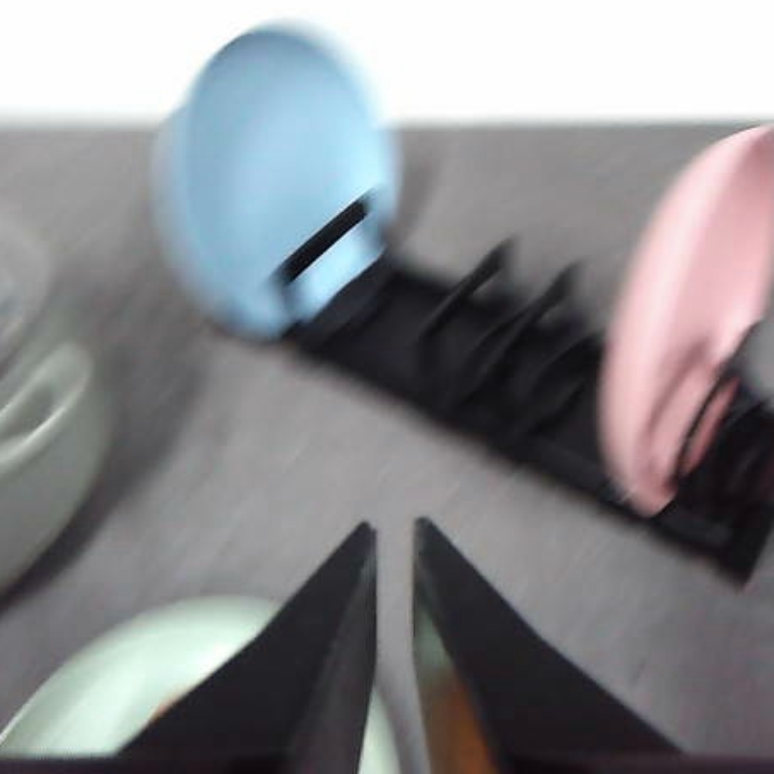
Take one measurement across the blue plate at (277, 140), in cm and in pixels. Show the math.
Actual span: about 17.8 cm
Edges: (190, 94), (356, 274)
Apparent span = sqrt((356 - 190)^2 + (274 - 94)^2) = 245 px
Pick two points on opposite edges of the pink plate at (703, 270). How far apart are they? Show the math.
Actual span: about 18.8 cm
Edges: (618, 481), (762, 127)
Apparent span = sqrt((762 - 618)^2 + (481 - 127)^2) = 382 px
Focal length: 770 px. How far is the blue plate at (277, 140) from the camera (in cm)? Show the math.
Distance from the camera = focal length * actual span / apparent span = 770 * 17.8 / 245 = 55.9 cm
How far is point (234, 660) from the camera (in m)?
0.072
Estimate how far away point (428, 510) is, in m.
0.470
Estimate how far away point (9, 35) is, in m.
0.787
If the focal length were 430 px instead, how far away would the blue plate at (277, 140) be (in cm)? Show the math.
Distance from the camera = focal length * actual span / apparent span = 430 * 17.8 / 245 = 31.2 cm
